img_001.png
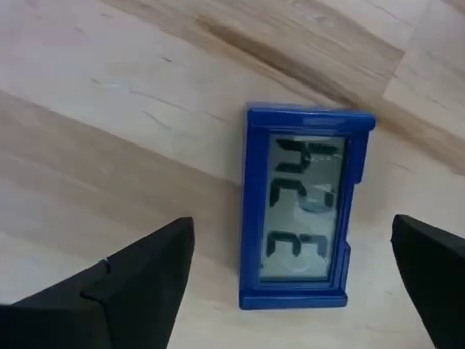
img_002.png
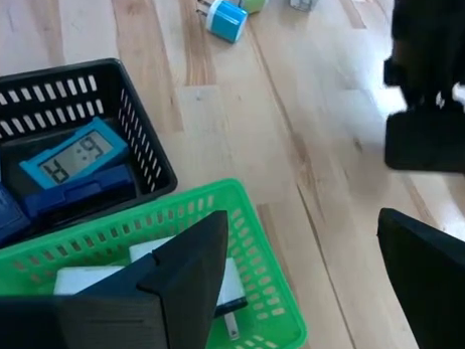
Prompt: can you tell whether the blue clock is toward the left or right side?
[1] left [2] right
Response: 1

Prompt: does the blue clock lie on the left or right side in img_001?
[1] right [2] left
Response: 1

